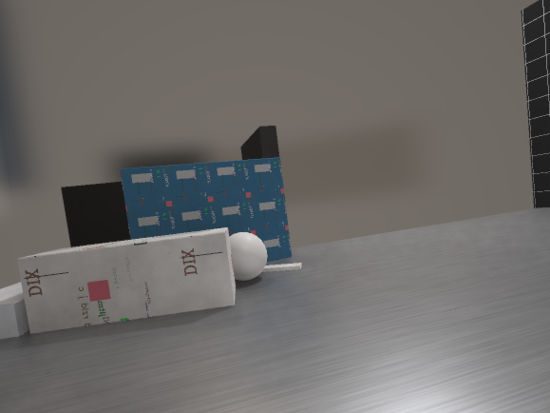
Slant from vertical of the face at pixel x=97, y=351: 90°
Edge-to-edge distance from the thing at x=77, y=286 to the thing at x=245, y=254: 0.008 m
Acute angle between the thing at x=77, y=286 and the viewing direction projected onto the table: 84°
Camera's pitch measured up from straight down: 89°
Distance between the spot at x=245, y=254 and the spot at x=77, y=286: 0.162 m
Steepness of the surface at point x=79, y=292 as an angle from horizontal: 90°
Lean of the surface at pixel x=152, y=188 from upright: 0°
